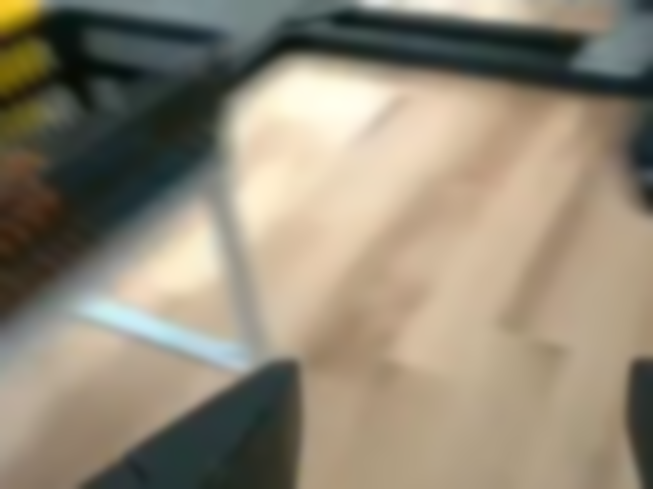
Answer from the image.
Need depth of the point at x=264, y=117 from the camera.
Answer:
67.2 centimeters.
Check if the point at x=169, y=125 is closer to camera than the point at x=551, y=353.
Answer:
Yes.
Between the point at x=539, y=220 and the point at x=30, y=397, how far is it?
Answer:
32.4 centimeters.
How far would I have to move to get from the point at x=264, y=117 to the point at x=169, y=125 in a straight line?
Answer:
37.2 centimeters.
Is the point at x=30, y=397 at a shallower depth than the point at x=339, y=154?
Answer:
Yes.
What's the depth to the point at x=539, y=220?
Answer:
50.9 centimeters.
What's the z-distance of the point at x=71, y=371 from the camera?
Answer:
45.9 centimeters.
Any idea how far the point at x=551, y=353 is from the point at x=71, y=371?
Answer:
26.8 centimeters.
